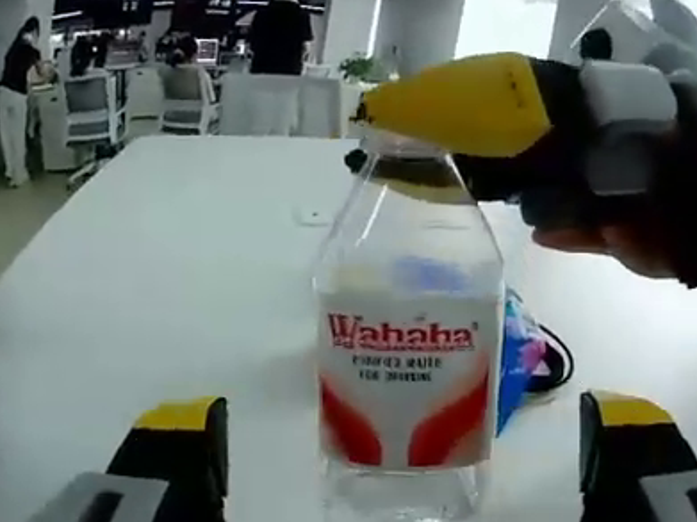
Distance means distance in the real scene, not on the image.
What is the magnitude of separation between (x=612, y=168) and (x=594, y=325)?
15.77 inches

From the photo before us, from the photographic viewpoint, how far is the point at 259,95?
1196 mm

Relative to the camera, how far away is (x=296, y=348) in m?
0.35

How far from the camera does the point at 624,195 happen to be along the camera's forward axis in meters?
0.12

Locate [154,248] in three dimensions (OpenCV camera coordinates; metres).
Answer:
(-0.270, -0.013, 0.471)

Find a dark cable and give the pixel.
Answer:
(553, 366)

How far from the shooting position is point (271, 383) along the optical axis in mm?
307

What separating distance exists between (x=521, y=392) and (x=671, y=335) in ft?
1.06

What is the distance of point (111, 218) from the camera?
52.6cm

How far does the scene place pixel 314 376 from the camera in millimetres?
322

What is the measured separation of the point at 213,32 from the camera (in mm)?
2798

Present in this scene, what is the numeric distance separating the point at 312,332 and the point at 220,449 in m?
0.28

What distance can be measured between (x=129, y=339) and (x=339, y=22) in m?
5.66

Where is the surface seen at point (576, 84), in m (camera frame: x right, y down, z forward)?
(0.069, -0.055, 0.091)

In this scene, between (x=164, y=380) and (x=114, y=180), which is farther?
(x=114, y=180)

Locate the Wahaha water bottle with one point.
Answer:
[410, 399]

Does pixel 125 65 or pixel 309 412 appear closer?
pixel 309 412

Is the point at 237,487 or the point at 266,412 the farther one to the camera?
the point at 266,412

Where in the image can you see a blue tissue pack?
(521, 346)

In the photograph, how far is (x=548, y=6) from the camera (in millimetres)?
2540
